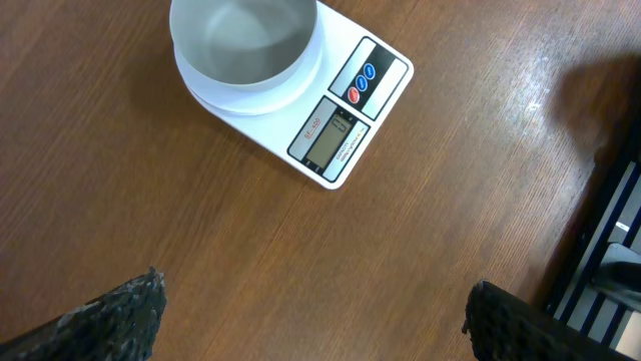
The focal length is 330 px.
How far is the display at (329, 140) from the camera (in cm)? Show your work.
Actual size ≈ 5.1 cm
Edges: (314, 163), (343, 120)
Apparent size = √((343 − 314)² + (163 − 120)²) = 52 px
Depth = focal length × actual size / apparent size = 330 × 5.1 / 52 = 32.4 cm
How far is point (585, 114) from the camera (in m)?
0.33
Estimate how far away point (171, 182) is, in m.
0.33
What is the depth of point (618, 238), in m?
0.30
